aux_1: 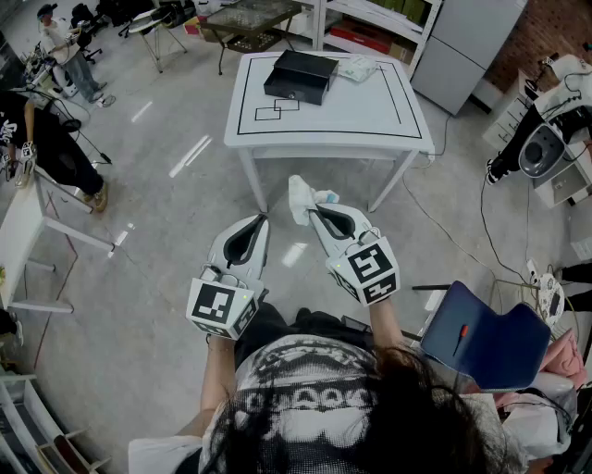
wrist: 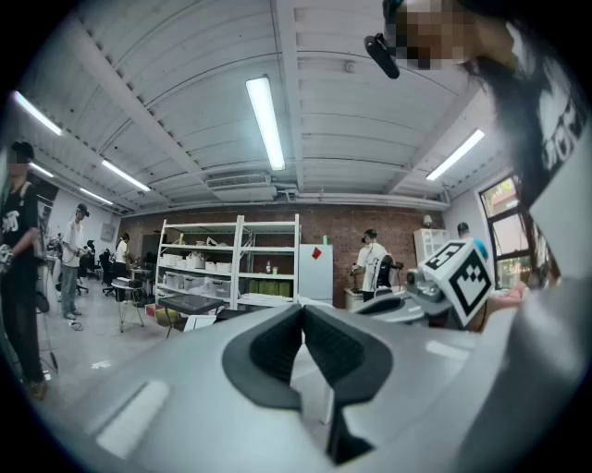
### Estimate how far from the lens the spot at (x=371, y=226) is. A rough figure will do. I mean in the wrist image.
2.9 m

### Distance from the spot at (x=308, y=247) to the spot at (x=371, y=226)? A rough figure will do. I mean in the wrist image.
1.6 m

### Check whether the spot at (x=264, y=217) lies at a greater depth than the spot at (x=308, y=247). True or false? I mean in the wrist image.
true

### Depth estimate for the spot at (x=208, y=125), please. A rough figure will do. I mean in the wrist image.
1.4 m

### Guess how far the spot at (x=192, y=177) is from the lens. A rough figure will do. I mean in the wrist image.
2.5 m

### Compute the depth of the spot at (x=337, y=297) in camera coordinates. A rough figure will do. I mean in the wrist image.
2.6 m

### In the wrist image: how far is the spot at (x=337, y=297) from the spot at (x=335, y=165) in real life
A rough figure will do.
2.5 m

